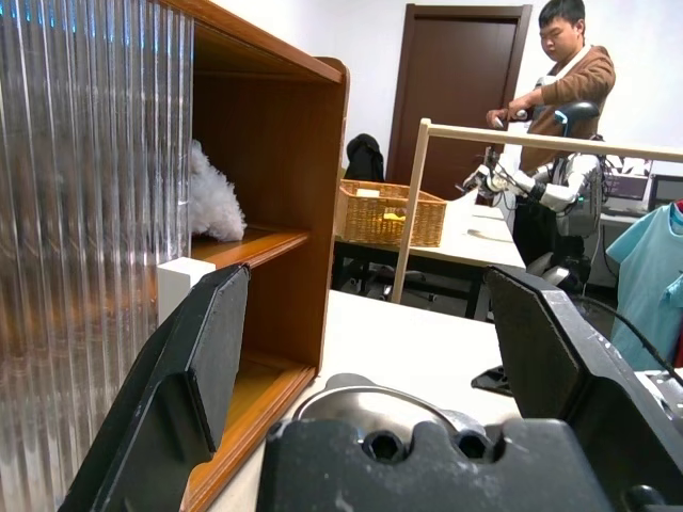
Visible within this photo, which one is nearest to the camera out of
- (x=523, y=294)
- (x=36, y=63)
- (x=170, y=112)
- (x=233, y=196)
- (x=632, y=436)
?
(x=632, y=436)

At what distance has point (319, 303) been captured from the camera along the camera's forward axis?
42.4 cm

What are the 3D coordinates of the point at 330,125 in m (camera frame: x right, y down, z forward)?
(-0.010, -0.117, 0.372)

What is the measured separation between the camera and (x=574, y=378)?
0.070 m

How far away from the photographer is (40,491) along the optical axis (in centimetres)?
17.2

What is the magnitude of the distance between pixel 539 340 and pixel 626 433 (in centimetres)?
2.1

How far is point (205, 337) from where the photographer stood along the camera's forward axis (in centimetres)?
7.5

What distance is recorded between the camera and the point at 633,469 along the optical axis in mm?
64

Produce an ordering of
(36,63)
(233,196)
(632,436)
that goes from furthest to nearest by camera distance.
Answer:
(233,196)
(36,63)
(632,436)

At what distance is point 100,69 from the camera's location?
165 millimetres

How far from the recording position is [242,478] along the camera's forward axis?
28.0 cm

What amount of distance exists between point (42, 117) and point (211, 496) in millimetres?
223

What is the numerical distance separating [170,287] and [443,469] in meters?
0.181

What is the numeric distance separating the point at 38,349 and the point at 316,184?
26.5 cm

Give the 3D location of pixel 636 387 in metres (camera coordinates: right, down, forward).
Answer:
(0.046, 0.020, 0.066)

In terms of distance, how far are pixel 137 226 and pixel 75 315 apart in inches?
1.81

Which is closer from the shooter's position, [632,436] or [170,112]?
[632,436]

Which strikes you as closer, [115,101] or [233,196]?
[115,101]

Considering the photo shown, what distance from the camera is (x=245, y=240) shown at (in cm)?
32.2

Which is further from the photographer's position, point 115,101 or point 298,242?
point 298,242

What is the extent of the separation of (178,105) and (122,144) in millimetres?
42

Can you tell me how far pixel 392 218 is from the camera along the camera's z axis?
110.8 cm

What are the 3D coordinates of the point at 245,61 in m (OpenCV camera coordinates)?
(-0.071, -0.146, 0.312)
